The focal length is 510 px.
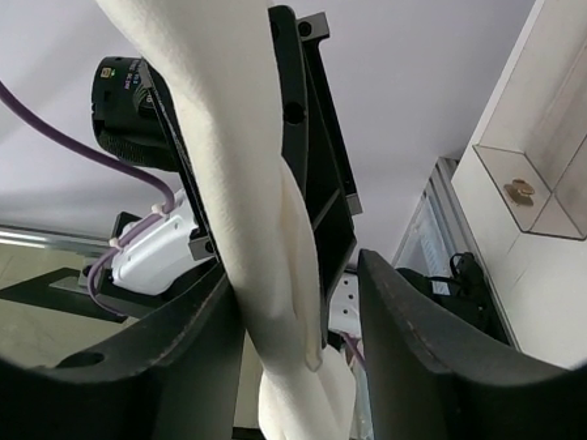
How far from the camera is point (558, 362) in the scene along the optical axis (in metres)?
0.491

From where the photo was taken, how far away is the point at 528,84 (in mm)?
587

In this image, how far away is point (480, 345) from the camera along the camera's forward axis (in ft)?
0.262

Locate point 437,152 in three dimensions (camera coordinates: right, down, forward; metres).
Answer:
(0.242, -0.114, 0.847)

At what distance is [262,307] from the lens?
0.127 m

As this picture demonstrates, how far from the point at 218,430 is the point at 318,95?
14.9 cm

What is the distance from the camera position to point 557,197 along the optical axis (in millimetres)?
518

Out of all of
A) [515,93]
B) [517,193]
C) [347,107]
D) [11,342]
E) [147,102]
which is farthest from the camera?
[11,342]

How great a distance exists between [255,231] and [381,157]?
30.00 inches

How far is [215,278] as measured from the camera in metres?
0.117

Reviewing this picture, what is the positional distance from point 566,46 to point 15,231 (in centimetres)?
93.4

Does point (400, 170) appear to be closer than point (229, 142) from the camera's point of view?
No

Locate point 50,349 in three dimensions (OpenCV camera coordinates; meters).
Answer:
(-1.342, 0.714, 2.867)

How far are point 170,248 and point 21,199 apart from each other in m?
0.600

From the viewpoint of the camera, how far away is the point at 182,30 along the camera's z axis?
0.092m

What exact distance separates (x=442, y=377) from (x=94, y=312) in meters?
0.885

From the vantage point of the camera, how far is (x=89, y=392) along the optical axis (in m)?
0.044

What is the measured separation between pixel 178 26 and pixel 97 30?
69.7 cm

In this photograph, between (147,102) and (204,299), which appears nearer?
(204,299)

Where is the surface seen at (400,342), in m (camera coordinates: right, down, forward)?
(0.018, 0.020, 0.084)

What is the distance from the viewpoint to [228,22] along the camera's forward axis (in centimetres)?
9.9

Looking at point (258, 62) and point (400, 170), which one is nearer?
point (258, 62)

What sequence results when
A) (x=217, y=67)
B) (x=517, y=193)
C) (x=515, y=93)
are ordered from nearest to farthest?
(x=217, y=67) < (x=517, y=193) < (x=515, y=93)
